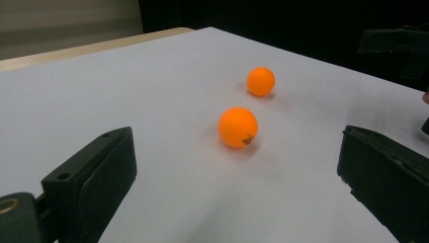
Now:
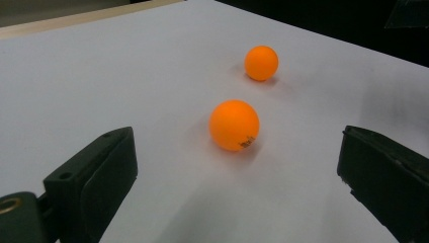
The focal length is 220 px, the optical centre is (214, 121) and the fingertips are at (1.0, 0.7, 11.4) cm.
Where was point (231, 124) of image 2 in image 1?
[235, 124]
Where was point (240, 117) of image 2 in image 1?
[242, 119]
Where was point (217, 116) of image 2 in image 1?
[223, 119]
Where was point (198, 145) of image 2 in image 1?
[208, 144]
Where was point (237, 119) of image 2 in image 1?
[239, 121]
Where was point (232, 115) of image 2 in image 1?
[235, 118]
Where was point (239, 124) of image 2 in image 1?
[241, 124]
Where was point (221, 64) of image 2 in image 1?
[226, 82]
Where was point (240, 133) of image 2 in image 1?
[242, 131]
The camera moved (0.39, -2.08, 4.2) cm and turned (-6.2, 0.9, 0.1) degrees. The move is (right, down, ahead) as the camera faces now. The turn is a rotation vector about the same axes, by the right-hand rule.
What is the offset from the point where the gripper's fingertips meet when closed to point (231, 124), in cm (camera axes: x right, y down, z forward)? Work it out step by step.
In image 1: (235, 124)
Lens distortion: small
With the camera's turn undone = (235, 124) rotated by (6.2, -0.9, -0.1) degrees = (232, 100)
Disparity in y = 100 − 124 = -24 px
Pixels from centre = 100 − 121 = -21 px
Depth = (focal length × move down − pixels from centre × move ahead) / disparity = (220 × (-2.08) − (-21) × 4.2) / (-24) = (-457.6 − (-88.2)) / (-24) = -369.4 / (-24) = 15.4 cm
Right of the camera = (x − centre x) × depth / focal length = (231 − 214) × 15.4 / 220 = 1.2 cm
Down from the camera = (y − centre y) × depth / focal length = (124 − 121) × 15.4 / 220 = 0.2 cm
Offset = (right, down, depth) − fingertips = (1.2, 0.2, 15.4) − (1.0, 0.7, 11.4) = (0.2, -0.5, 4.0) cm
Is that point where the fingertips would close? no
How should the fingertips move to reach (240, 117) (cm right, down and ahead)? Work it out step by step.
In image 1: (242, 119)
Lens distortion: small
With the camera's turn undone = (242, 119) rotated by (6.2, -0.9, -0.1) degrees = (239, 95)
Disparity in y = 95 − 117 = -22 px
Pixels from centre = 95 − 121 = -26 px
Depth = (focal length × move down − pixels from centre × move ahead) / disparity = (220 × (-2.08) − (-26) × 4.2) / (-22) = (-457.6 − (-109.2)) / (-22) = -348.4 / (-22) = 15.8 cm
Right of the camera = (x − centre x) × depth / focal length = (240 − 214) × 15.8 / 220 = 1.9 cm
Down from the camera = (y − centre y) × depth / focal length = (117 − 121) × 15.8 / 220 = -0.3 cm
Offset = (right, down, depth) − fingertips = (1.9, -0.3, 15.8) − (1.0, 0.7, 11.4) = (0.9, -1.0, 4.4) cm
Is that point where the fingertips would close? no
